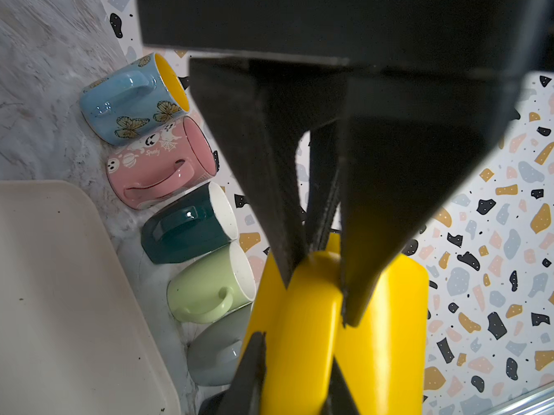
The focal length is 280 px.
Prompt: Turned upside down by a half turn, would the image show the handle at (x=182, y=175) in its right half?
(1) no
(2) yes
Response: 2

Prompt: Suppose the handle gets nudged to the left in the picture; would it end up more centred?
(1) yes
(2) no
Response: 2

